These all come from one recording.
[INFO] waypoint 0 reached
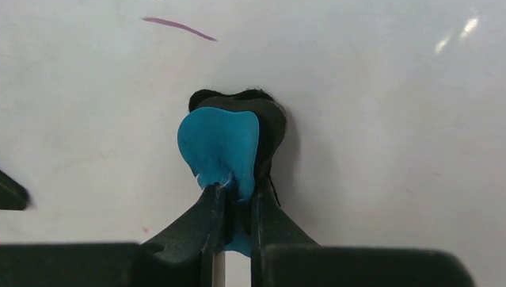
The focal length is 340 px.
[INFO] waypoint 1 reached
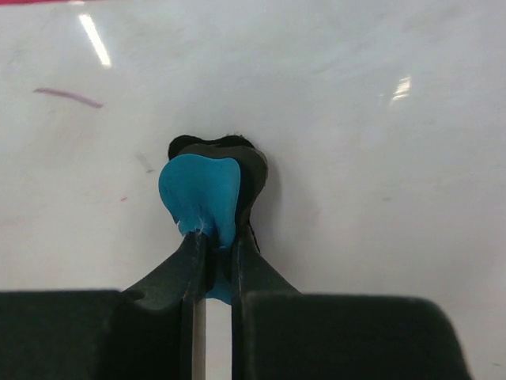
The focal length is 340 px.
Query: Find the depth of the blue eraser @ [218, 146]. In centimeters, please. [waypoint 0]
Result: approx. 12.2 centimetres
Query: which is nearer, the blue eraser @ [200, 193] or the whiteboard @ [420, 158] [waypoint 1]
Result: the blue eraser
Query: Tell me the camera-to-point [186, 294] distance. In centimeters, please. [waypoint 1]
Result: approx. 7.8 centimetres
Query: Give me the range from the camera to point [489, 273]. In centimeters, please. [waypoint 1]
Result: approx. 15.6 centimetres
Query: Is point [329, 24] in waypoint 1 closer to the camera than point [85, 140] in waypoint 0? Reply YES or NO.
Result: YES
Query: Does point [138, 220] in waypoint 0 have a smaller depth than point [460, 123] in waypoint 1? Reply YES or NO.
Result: NO
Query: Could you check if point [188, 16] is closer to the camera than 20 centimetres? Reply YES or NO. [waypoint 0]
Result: YES
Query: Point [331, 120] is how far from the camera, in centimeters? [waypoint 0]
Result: approx. 13.5 centimetres
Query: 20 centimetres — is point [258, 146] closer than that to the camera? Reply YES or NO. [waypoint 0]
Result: YES
